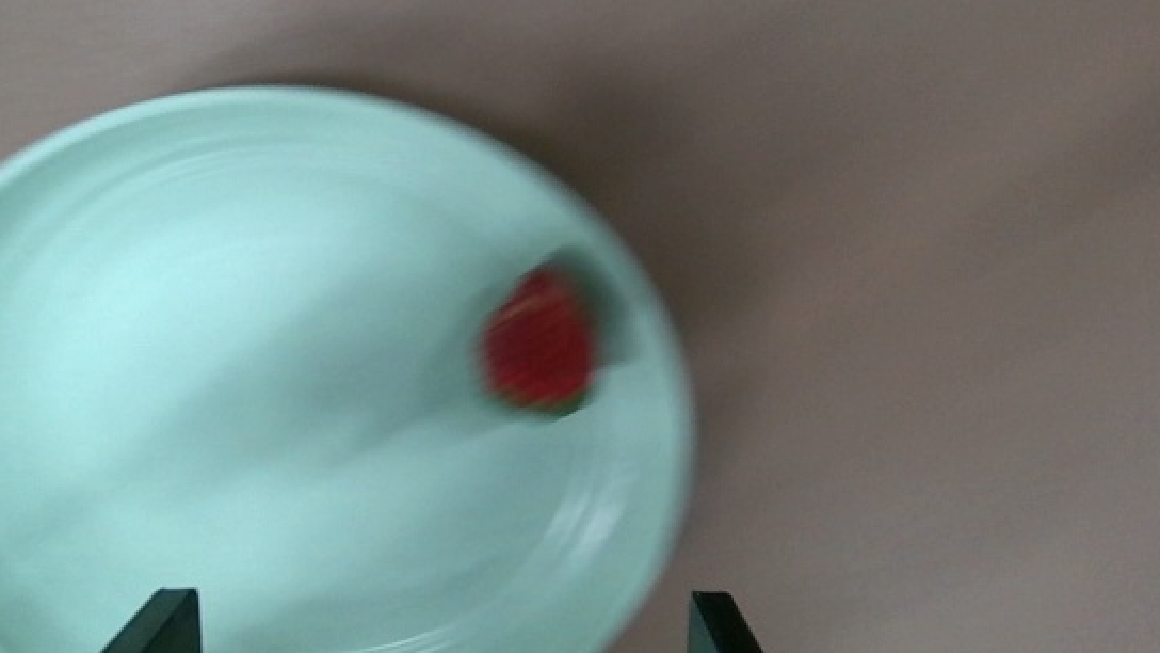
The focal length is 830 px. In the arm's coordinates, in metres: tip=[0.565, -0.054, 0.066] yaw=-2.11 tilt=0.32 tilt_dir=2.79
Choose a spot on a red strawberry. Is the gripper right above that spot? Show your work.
Red strawberry: at (538, 336)
Spot straight below the gripper: (445, 425)
Offset right in the image ≈ 0.024 m
Offset up in the image ≈ 0.034 m
Image right, in the arm's axes = (cos(yaw), sin(yaw)) = (cos(-2.11), sin(-2.11)) = (-0.513, -0.858)
Image up, in the arm's axes = (-sin(yaw), cos(yaw)) = (0.858, -0.513)
Move = offset right × image right + offset up × image up = 0.024 × (-0.513, -0.858) + 0.034 × (0.858, -0.513) = (0.017, -0.038) m
Target = tip + move = (0.565, -0.054) + (0.017, -0.038) = (0.582, -0.092) m
Length of the move = √(0.017² + (-0.038)²) = 0.042 m
Lined up (within 0.02 m)? 0.042 ≥ 0.02, so no
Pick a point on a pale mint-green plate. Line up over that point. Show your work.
Pale mint-green plate: at (173, 353)
Spot straight below the gripper: (445, 425)
Offset right in the image ≈ -0.069 m
Offset up in the image ≈ 0.025 m
Image right, in the arm's axes = (cos(yaw), sin(yaw)) = (cos(-2.11), sin(-2.11)) = (-0.513, -0.858)
Image up, in the arm's axes = (-sin(yaw), cos(yaw)) = (0.858, -0.513)
Move = offset right × image right + offset up × image up = -0.069 × (-0.513, -0.858) + 0.025 × (0.858, -0.513) = (0.057, 0.046) m
Target = tip + move = (0.565, -0.054) + (0.057, 0.046) = (0.622, -0.008) m
Length of the move = √(0.057² + 0.046²) = 0.073 m
Already lined up (within 0.02 m)? 0.073 ≥ 0.02, so no
